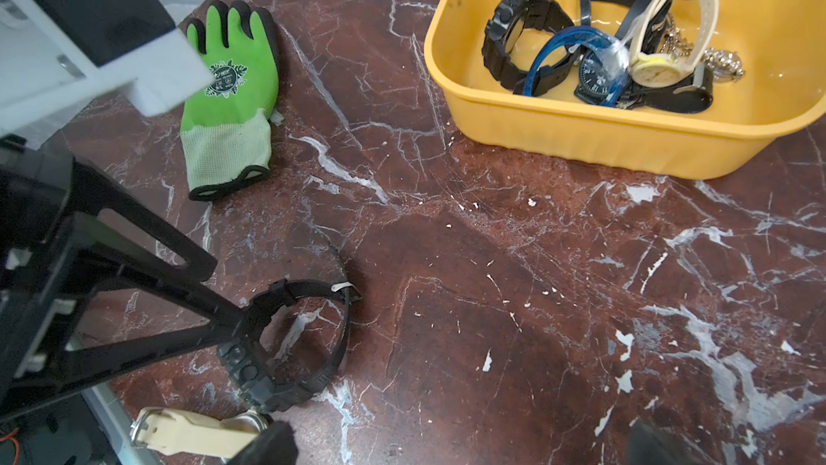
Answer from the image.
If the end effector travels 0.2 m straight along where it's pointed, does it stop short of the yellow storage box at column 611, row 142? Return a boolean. False
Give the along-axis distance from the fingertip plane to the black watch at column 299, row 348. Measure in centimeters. 12.3 cm
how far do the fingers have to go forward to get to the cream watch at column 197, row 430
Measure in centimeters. 7.1 cm
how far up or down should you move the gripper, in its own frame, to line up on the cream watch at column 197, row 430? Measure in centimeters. Down by 9.6 cm
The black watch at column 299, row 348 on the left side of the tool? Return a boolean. True
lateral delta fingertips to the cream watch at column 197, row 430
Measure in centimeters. Left by 15.8 cm
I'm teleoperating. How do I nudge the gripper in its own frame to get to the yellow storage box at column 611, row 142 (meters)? Right by 0.098 m, up by 0.045 m, forward by 0.164 m
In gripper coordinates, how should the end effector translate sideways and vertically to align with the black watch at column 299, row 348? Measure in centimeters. Left by 11.5 cm, down by 8.2 cm
